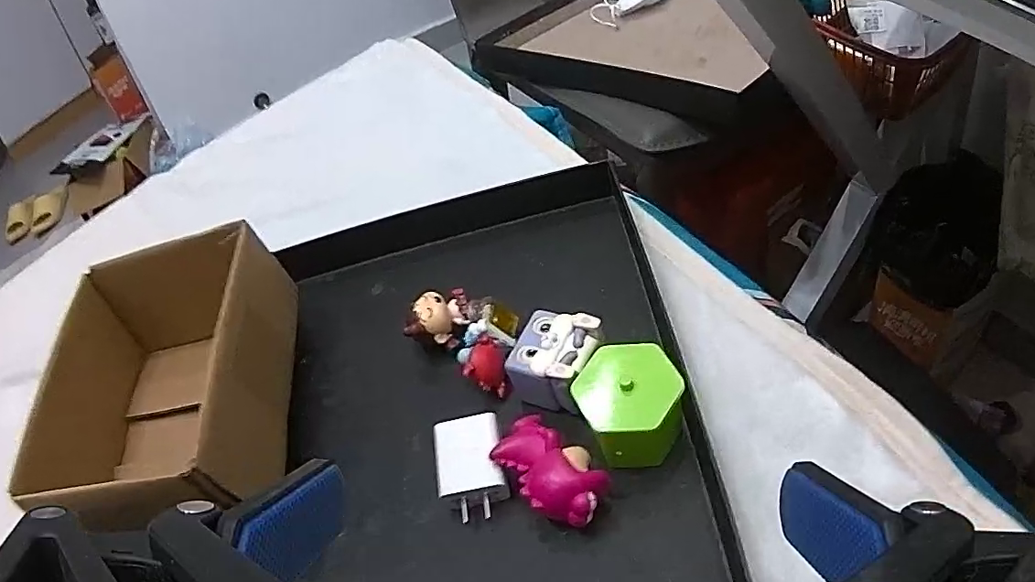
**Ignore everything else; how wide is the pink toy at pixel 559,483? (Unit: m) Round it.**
approximately 0.03 m

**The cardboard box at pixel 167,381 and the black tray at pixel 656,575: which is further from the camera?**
the cardboard box

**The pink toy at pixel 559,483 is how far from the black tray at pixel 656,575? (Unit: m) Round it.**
approximately 0.07 m

